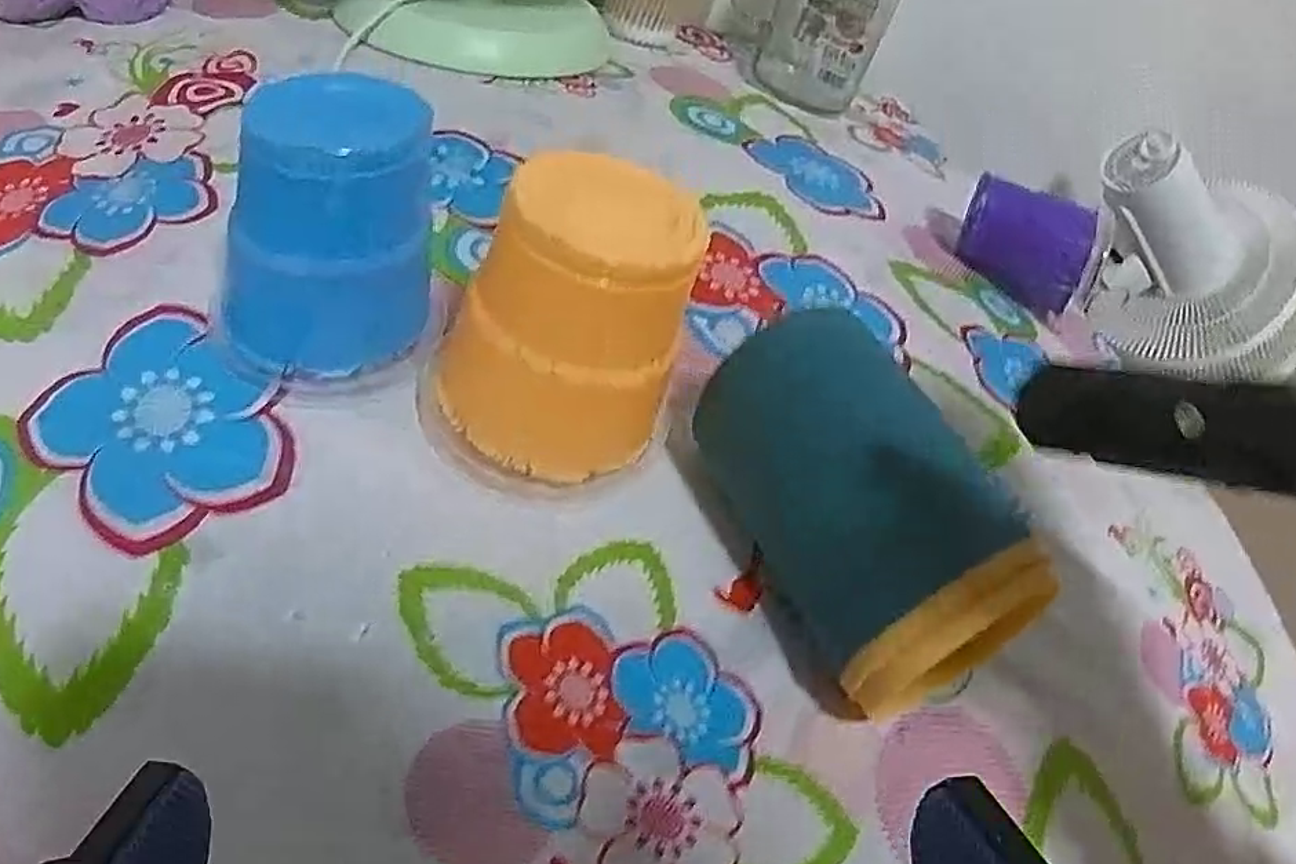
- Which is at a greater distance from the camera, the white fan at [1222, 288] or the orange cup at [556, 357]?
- The white fan
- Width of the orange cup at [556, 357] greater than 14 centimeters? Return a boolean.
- False
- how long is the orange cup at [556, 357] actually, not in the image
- Approx. 9.1 centimeters
